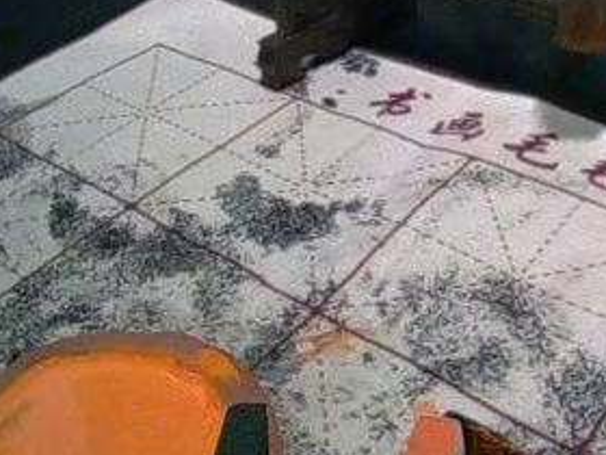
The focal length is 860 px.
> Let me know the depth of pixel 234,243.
12.9 inches
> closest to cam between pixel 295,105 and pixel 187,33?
Pixel 295,105
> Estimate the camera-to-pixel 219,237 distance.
13.0 inches
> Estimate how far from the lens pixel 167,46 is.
17.9 inches
